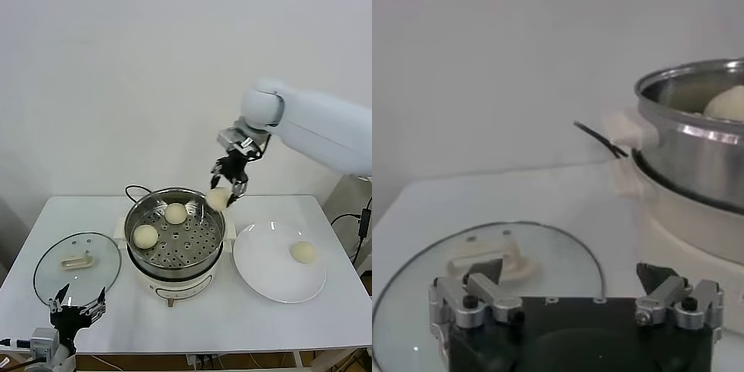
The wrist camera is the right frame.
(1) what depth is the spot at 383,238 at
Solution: 53.3 cm.
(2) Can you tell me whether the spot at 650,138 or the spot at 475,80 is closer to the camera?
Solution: The spot at 650,138.
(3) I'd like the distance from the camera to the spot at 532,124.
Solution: 64.8 cm.
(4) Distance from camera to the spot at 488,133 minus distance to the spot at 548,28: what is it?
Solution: 8.6 cm.
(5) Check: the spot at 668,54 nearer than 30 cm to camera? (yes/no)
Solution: No.
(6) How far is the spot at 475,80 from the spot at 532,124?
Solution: 13.2 cm.
